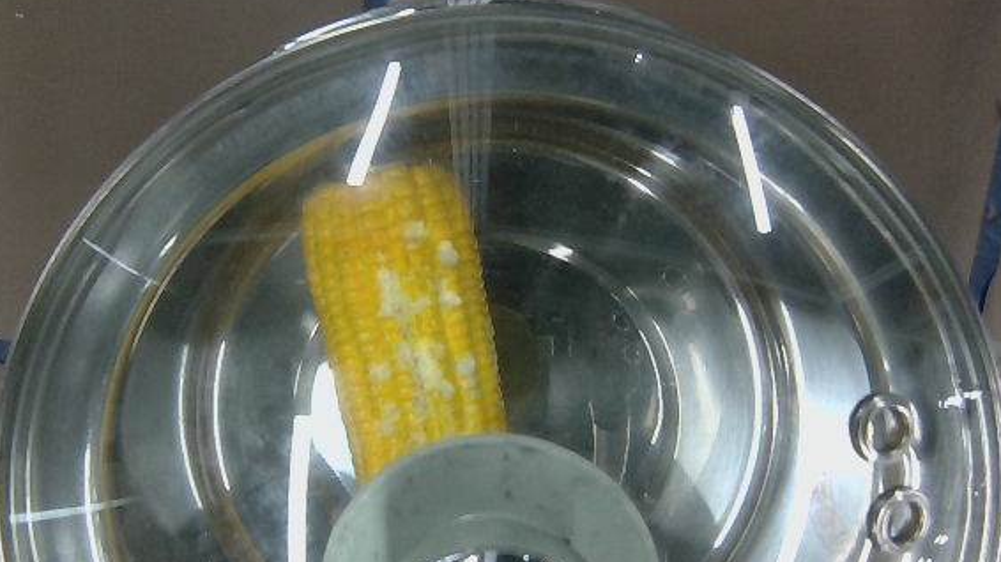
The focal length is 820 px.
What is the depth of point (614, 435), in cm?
29.0
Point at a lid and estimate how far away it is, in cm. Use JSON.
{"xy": [733, 320], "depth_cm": 25.6}
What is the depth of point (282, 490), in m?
0.285
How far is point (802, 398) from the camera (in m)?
0.243
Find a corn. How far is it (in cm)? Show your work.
Pixel: (395, 276)
Edges: (324, 336), (483, 297)
Apparent size = sqrt((483 - 324)^2 + (336 - 297)^2) = 164 px
Physical size ≈ 4.8 cm
Depth = focal length * physical size / apparent size = 820 * 4.8 / 164 = 24.0 cm
